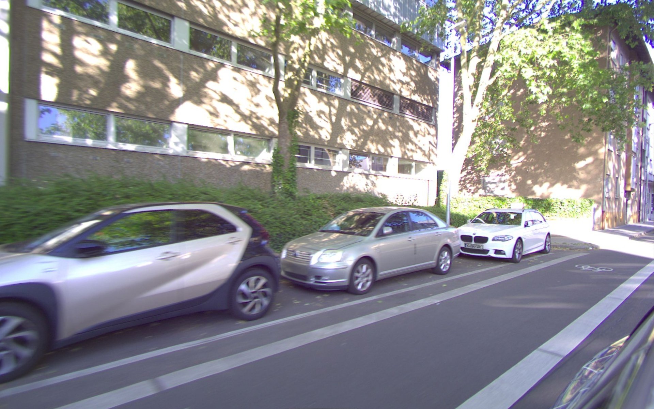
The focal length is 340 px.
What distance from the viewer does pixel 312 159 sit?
20209 millimetres

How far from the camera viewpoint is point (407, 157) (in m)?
21.7

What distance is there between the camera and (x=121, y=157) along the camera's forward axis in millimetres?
11456

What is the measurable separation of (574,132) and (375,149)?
10.9 metres

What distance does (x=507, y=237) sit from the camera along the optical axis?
9.17 meters

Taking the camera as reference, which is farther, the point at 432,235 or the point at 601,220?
the point at 601,220

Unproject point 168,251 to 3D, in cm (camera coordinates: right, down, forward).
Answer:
(-171, 54, 374)

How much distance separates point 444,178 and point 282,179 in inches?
402

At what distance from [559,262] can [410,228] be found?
579 centimetres

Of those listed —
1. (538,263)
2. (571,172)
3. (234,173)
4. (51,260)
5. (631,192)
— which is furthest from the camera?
(631,192)

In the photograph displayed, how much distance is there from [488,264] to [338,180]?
32.7 ft

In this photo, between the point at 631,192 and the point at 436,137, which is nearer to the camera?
the point at 436,137

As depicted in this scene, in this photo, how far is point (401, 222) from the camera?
708 cm

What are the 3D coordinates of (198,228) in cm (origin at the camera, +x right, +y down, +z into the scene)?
(-198, 42, 538)

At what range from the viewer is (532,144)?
2367 centimetres

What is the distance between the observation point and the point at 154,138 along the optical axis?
14.5m

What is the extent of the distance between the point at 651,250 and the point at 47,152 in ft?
68.7

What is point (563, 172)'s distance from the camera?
22.2 meters

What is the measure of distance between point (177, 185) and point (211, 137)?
6.10 metres

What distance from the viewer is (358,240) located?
5905 mm

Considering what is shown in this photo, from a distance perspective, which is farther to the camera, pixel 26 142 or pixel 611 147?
pixel 611 147

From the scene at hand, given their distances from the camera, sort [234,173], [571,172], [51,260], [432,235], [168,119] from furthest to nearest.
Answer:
[571,172]
[234,173]
[168,119]
[432,235]
[51,260]

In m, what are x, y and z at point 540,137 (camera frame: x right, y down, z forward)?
(14.99, -4.15, 23.30)
